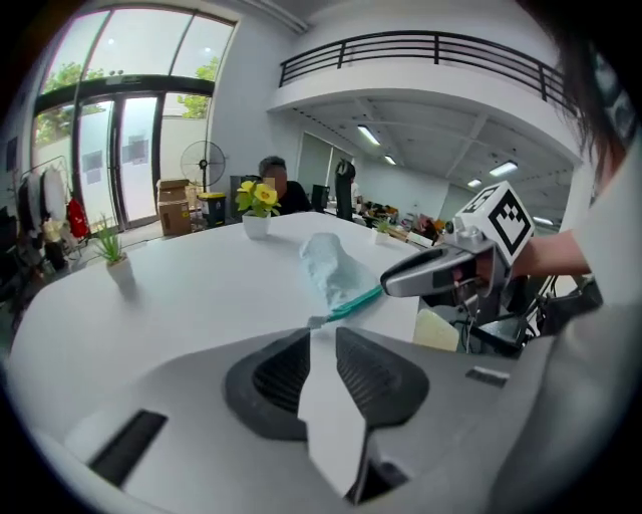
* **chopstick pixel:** Not found
* **real distance the point at (403, 176) to the point at (405, 172):** 17 cm
* **nearer to lens (the pouch / the point at (285, 267)):** The pouch
